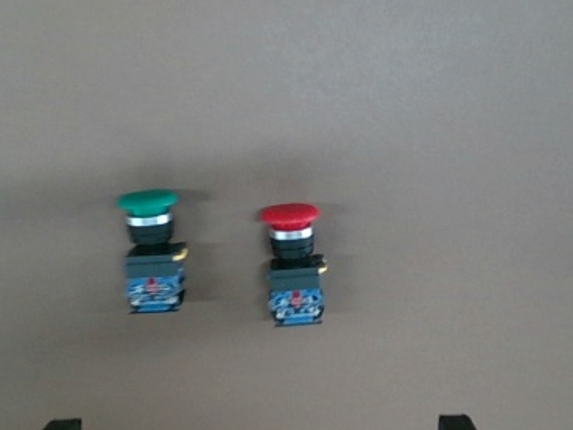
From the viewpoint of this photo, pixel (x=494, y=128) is 41.0cm away.
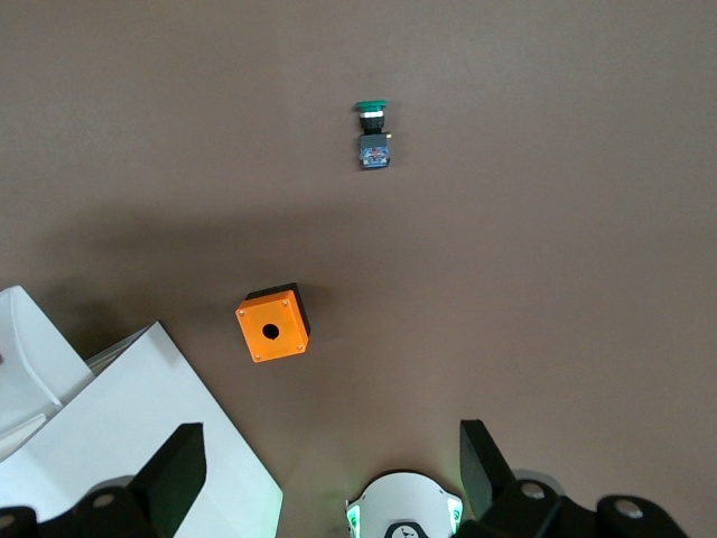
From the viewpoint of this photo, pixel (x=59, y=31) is 51.2cm away.
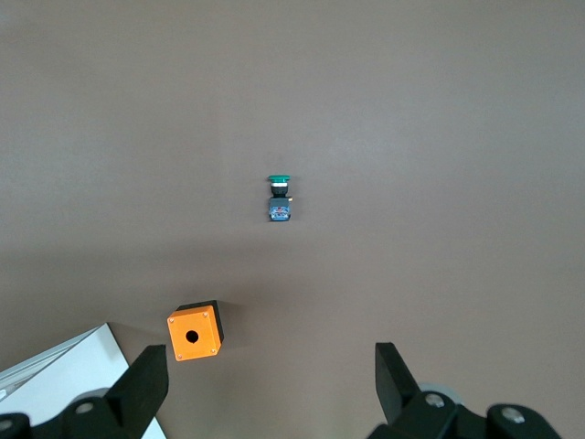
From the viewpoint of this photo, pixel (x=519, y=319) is 65.0cm away.
